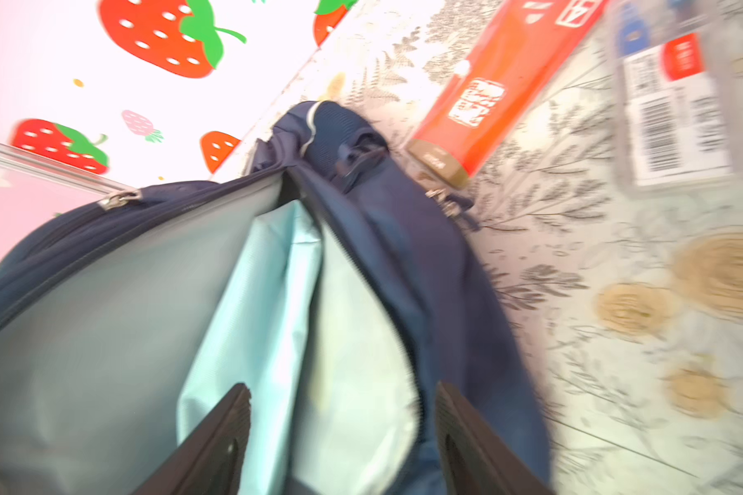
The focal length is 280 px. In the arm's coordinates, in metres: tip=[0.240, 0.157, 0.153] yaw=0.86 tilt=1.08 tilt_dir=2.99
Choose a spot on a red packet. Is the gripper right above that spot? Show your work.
Red packet: at (532, 35)
Spot straight below the gripper: (468, 381)
Error right in the image: about 0.081 m
Error up in the image: about 0.231 m
Image right, in the arm's axes = (cos(yaw), sin(yaw)) = (cos(0.86), sin(0.86)) = (0.652, 0.758)
Image up, in the arm's axes = (-sin(yaw), cos(yaw)) = (-0.758, 0.652)
Move = error right * image right + error up * image up = 0.081 * (0.652, 0.758) + 0.231 * (-0.758, 0.652) = (-0.122, 0.212) m
Target = tip + move = (0.240, 0.157) + (-0.122, 0.212) = (0.118, 0.369) m
Distance to move = sqrt((-0.122)^2 + 0.212^2) = 0.245 m
Lined up (within 0.02 m)? 0.245 >= 0.02, so no
